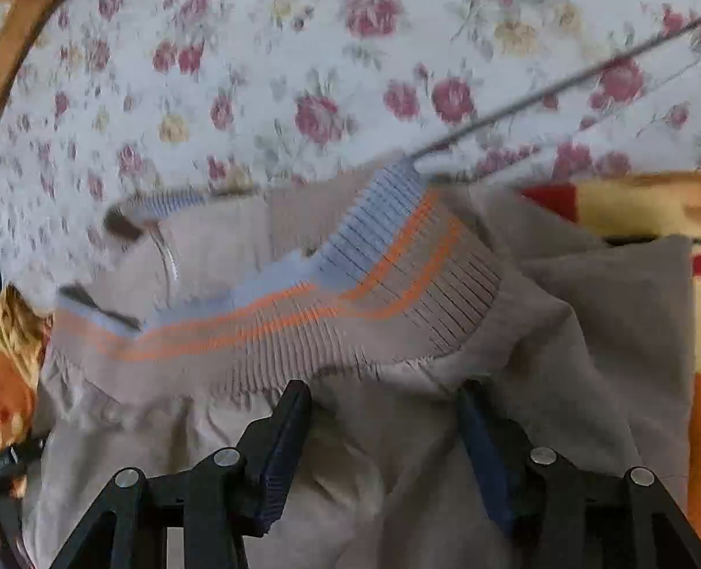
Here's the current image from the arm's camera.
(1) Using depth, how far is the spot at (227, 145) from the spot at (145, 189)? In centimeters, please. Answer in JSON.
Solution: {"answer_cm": 8.2}
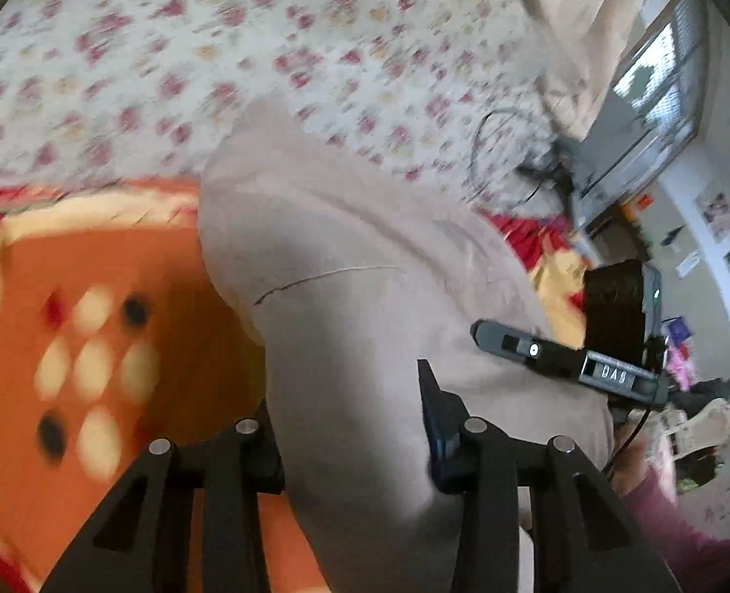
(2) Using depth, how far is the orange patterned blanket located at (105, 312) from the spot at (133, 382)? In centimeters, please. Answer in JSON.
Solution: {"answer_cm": 6.1}
